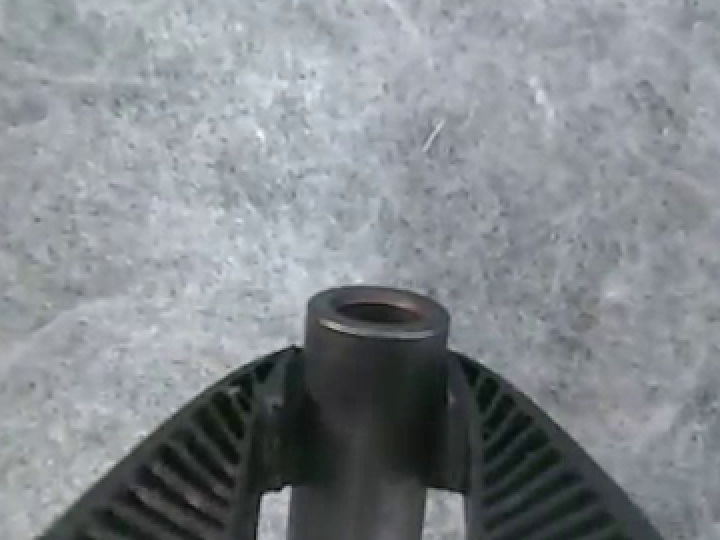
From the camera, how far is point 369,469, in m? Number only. 0.119
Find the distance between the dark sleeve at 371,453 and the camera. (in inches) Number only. 4.7
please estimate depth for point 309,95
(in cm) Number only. 15.4
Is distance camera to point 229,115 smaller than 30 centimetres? yes
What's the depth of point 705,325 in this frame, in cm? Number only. 15.0
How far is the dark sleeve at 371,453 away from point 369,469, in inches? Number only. 0.1
